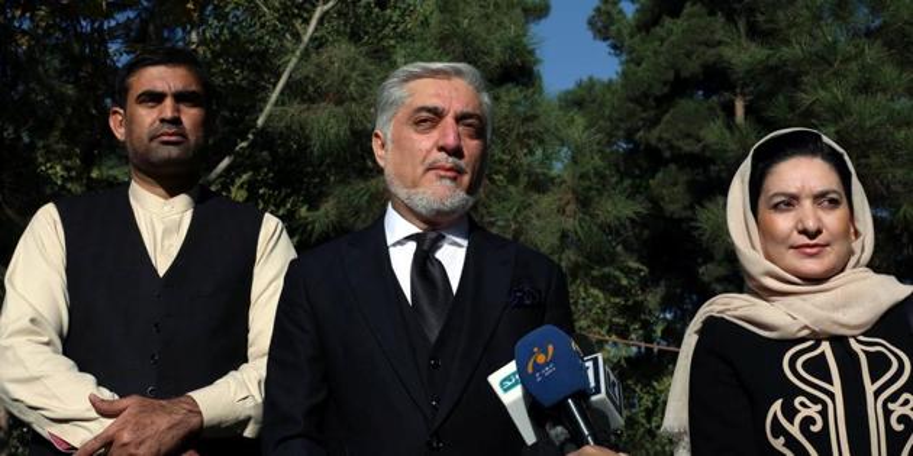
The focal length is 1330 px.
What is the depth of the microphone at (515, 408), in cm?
303.3
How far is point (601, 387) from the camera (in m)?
2.900
